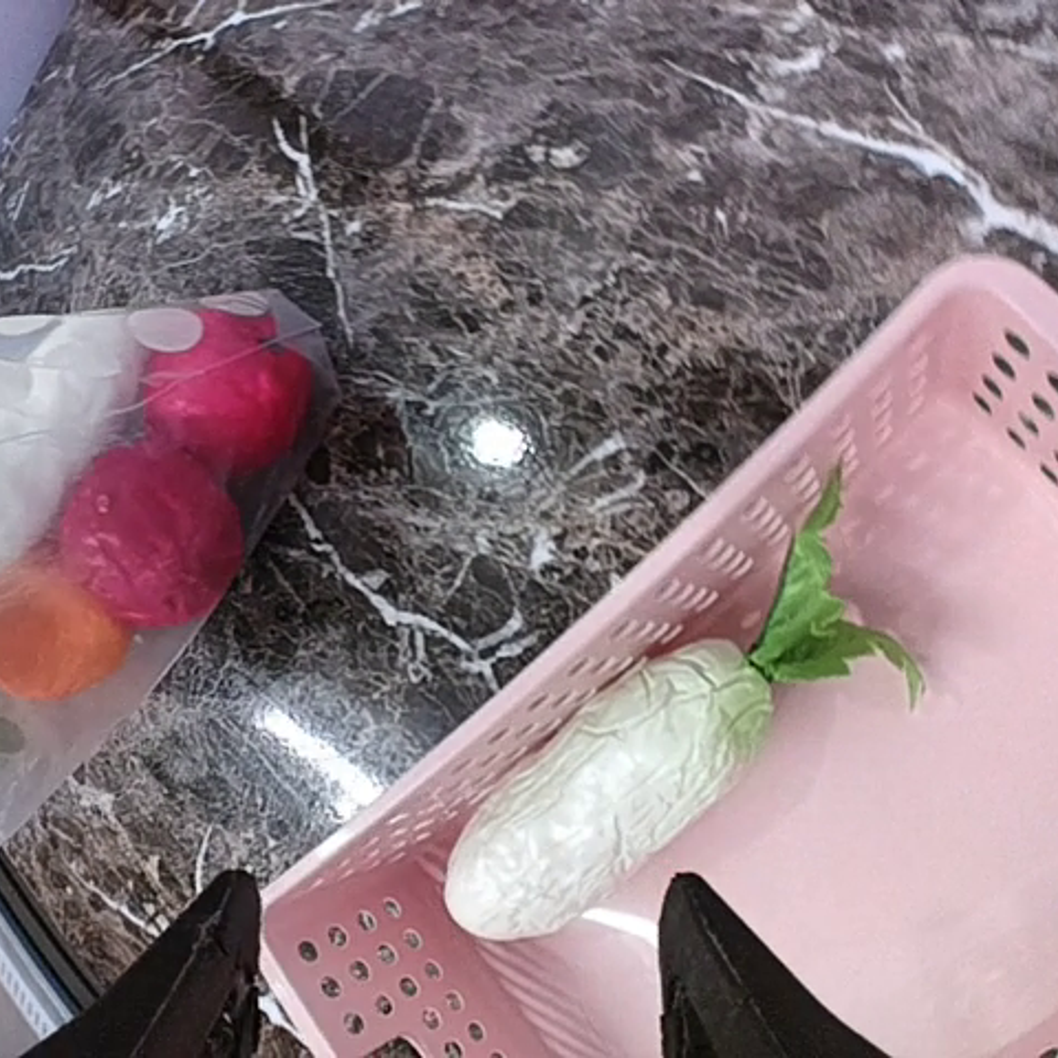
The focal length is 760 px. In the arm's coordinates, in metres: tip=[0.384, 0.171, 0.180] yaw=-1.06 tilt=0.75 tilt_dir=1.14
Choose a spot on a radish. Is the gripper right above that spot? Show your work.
Radish: pixel (657, 748)
Spot straight below the gripper: (668, 771)
Offset right in the picture ~ -0.002 m
Offset up in the picture ~ 0.006 m
Picture right, in the arm's axes = (cos(yaw), sin(yaw)) = (cos(-1.06), sin(-1.06)) = (0.489, -0.872)
Picture up, in the arm's axes = (-sin(yaw), cos(yaw)) = (0.872, 0.489)
Move = offset right * picture right + offset up * picture up = -0.002 * (0.489, -0.872) + 0.006 * (0.872, 0.489) = (0.004, 0.005) m
Goal = tip + move = (0.384, 0.171) + (0.004, 0.005) = (0.388, 0.176) m
Length of the move = sqrt(0.004**2 + 0.005**2) = 0.006 m
Lined up (within 0.02 m)? 0.006 < 0.02, so yes
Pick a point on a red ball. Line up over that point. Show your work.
Red ball: pixel (153, 534)
Spot straight below the gripper: (668, 771)
Offset right in the picture ~ -0.166 m
Offset up in the picture ~ 0.072 m
Picture right, in the arm's axes = (cos(yaw), sin(yaw)) = (cos(-1.06), sin(-1.06)) = (0.489, -0.872)
Picture up, in the arm's axes = (-sin(yaw), cos(yaw)) = (0.872, 0.489)
Move = offset right * picture right + offset up * picture up = -0.166 * (0.489, -0.872) + 0.072 * (0.872, 0.489) = (-0.018, 0.180) m
Goal = tip + move = (0.384, 0.171) + (-0.018, 0.180) = (0.366, 0.351) m
Length of the move = sqrt((-0.018)**2 + 0.180**2) = 0.181 m
Lined up already (within 0.02 m)? 0.181 >= 0.02, so no
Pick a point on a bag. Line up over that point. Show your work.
Bag: pixel (20, 501)
Spot straight below the gripper: (668, 771)
Offset right in the picture ~ -0.189 m
Offset up in the picture ~ 0.081 m
Picture right, in the arm's axes = (cos(yaw), sin(yaw)) = (cos(-1.06), sin(-1.06)) = (0.489, -0.872)
Picture up, in the arm's axes = (-sin(yaw), cos(yaw)) = (0.872, 0.489)
Move = offset right * picture right + offset up * picture up = -0.189 * (0.489, -0.872) + 0.081 * (0.872, 0.489) = (-0.022, 0.204) m
Goal = tip + move = (0.384, 0.171) + (-0.022, 0.204) = (0.362, 0.375) m
Length of the move = sqrt((-0.022)**2 + 0.204**2) = 0.205 m
Lined up already (within 0.02 m)? 0.205 >= 0.02, so no
